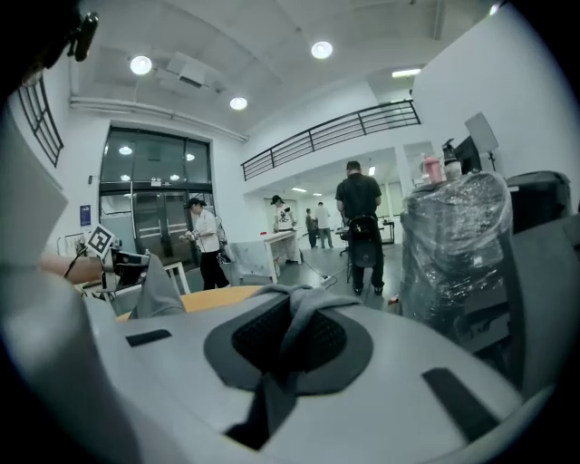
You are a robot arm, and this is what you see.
Is the camera more than 3.7m away from the surface at <262, 212>? (yes/no)
yes
Does the surface at <205, 133> or the surface at <180, 262> sit farther from the camera?
surface at <205, 133>
Out of the surface at <407, 218> and the surface at <209, 238>, which is closer in?
surface at <407, 218>
Depth reading at the surface at <385, 159> (m)? Just the number.
3.36
In this photo, does the surface at <199, 222> lie less than 0.8m from the point the shot was taken from? (yes/no)
no
How far is the surface at <209, 238> located from the surface at <180, 262> (m)? Just the number.
0.53
